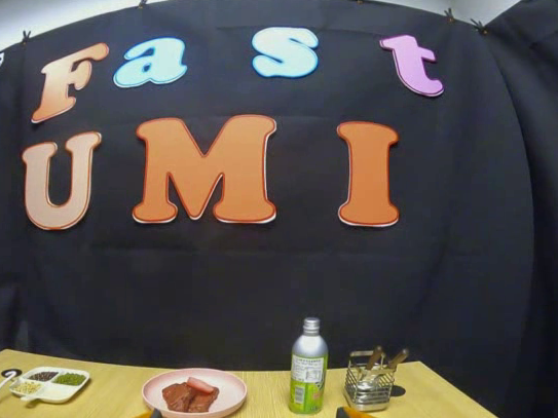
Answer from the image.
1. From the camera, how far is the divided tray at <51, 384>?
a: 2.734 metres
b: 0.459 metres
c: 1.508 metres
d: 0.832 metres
b
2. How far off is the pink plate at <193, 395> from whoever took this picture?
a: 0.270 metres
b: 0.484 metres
b
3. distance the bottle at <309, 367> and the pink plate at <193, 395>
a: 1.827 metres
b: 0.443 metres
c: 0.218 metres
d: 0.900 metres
c
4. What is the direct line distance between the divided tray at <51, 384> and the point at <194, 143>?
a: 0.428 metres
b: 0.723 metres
b
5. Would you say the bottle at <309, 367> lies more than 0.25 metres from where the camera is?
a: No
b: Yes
b
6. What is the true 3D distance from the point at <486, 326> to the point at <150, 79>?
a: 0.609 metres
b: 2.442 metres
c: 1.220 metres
c
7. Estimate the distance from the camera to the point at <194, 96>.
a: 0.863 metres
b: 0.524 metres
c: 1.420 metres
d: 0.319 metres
a
